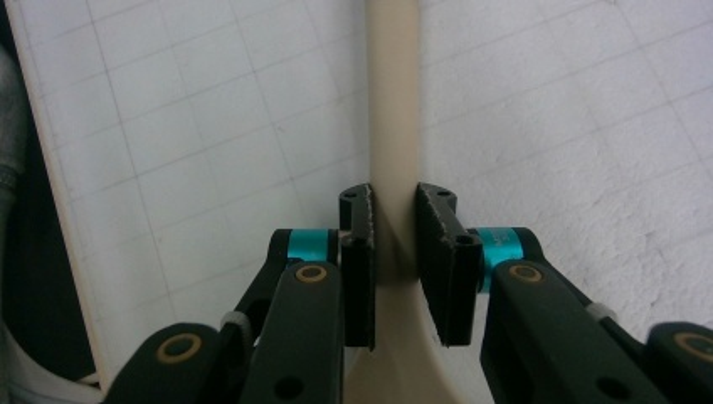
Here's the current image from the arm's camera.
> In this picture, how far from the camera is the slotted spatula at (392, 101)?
101 mm
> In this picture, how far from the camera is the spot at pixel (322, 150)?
118 mm
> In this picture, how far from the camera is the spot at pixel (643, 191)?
110 mm
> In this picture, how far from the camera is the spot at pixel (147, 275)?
117 mm
